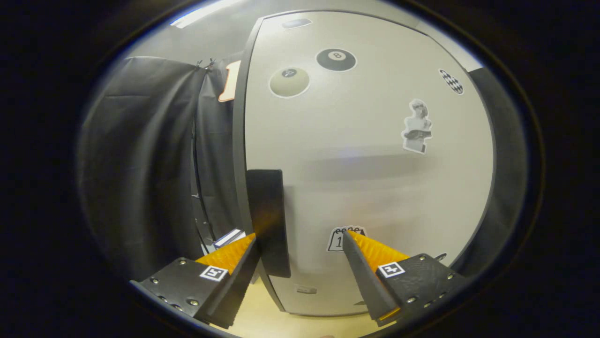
Find the depth of the spot at x=218, y=147. (Unit: millimeters) Format: JSON
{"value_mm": 739}
The spot at x=357, y=268 vs the spot at x=221, y=157, which is nearer the lens? Format: JSON
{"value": "spot at x=357, y=268"}
How far away from the viewer does the spot at x=227, y=129 sit in millimeters? Format: JSON
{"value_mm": 726}
between the spot at x=192, y=151 and the spot at x=221, y=265 which is further from camera
Format: JSON
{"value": "spot at x=192, y=151"}
I'd like the distance from the camera to the spot at x=391, y=265. (Unit: millimeters) Format: JSON
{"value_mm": 67}
